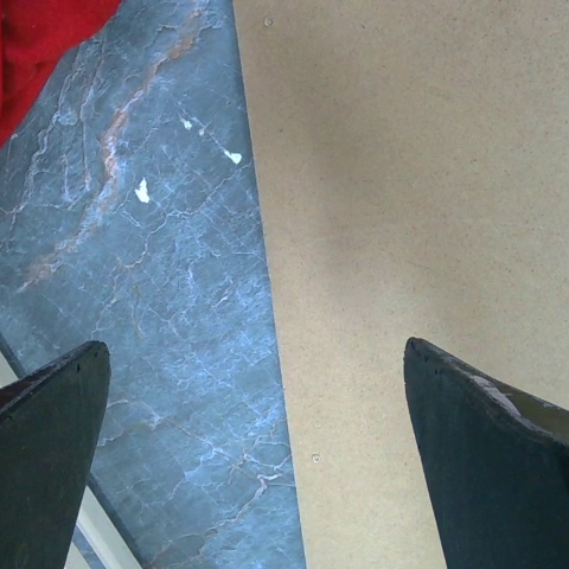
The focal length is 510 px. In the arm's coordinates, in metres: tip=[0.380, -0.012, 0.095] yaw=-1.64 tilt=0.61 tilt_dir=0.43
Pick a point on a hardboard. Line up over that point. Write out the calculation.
Hardboard: pixel (502, 142)
Where the gripper would land: (315, 266)
Offset right in the picture: about 0.067 m
Offset up in the picture: about 0.054 m
Picture right, in the arm's axes = (cos(yaw), sin(yaw)) = (cos(-1.64), sin(-1.64)) = (-0.069, -0.998)
Picture up, in the arm's axes = (-sin(yaw), cos(yaw)) = (0.998, -0.069)
Move = offset right * picture right + offset up * picture up = 0.067 * (-0.069, -0.998) + 0.054 * (0.998, -0.069) = (0.049, -0.071) m
Goal = tip + move = (0.380, -0.012) + (0.049, -0.071) = (0.429, -0.083) m
Distance to move = sqrt(0.049^2 + (-0.071)^2) = 0.086 m
Lined up before the move (within 0.02 m)? 0.086 >= 0.02, so no
